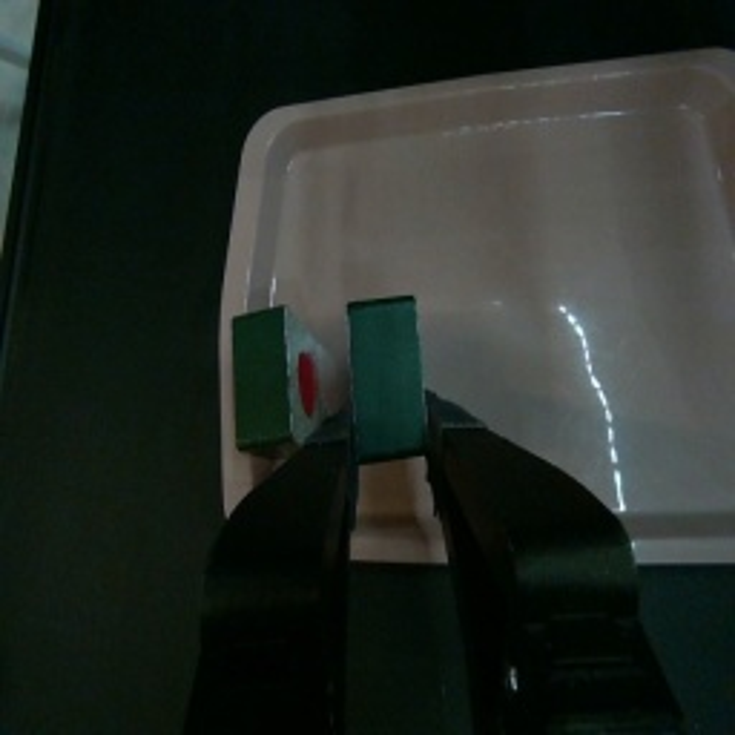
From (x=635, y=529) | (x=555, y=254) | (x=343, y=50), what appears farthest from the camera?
(x=343, y=50)

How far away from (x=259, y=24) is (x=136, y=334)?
0.451 feet

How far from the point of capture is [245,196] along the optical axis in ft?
0.66

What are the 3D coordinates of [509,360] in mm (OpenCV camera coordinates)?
(57, -1, 183)

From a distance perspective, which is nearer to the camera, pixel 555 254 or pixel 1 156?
pixel 555 254

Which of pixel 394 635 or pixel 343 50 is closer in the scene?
pixel 394 635

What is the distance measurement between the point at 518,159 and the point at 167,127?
0.571 ft

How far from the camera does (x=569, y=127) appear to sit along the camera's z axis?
201mm

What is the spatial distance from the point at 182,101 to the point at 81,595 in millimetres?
182

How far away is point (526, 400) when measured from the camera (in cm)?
17.9

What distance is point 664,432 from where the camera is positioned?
169mm

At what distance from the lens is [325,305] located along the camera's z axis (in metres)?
0.20

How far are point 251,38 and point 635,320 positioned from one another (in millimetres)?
212

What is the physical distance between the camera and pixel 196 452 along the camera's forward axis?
7.57 inches

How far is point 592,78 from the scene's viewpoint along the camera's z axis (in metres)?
0.19

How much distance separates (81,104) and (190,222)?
90 millimetres

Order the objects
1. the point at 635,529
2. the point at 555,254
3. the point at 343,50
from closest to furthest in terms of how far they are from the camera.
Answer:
the point at 635,529
the point at 555,254
the point at 343,50

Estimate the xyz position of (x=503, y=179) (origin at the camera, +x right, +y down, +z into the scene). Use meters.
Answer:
(0.059, -0.062, 0.199)

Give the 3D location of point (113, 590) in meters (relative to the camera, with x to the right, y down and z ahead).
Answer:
(-0.106, 0.070, 0.184)

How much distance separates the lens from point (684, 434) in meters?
0.17

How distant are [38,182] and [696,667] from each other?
1.087 feet

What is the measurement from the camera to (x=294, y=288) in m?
0.20

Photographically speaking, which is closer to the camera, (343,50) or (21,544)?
(21,544)
